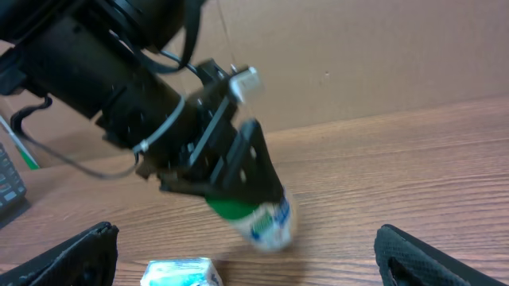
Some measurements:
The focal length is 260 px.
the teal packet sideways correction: Left by 7 centimeters
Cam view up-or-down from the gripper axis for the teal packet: Down
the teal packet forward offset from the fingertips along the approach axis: 11 centimeters
